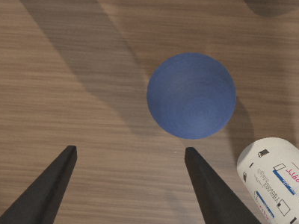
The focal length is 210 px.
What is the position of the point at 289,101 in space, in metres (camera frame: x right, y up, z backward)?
(0.131, 0.012, -0.212)

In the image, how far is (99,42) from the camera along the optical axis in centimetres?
18.0

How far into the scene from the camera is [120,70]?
192 mm

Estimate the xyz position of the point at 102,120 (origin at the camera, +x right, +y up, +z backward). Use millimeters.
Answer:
(-48, -8, -212)

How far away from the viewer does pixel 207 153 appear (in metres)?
0.233

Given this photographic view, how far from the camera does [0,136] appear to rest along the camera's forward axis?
0.706 feet

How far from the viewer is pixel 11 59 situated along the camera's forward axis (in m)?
0.183

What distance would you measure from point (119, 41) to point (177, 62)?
64 mm

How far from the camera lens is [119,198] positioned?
0.254m

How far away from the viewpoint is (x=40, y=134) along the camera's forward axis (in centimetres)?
21.6

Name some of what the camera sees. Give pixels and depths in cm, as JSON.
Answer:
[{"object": "ball", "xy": [191, 95], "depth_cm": 13.6}]

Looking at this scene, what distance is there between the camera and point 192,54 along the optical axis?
150 millimetres
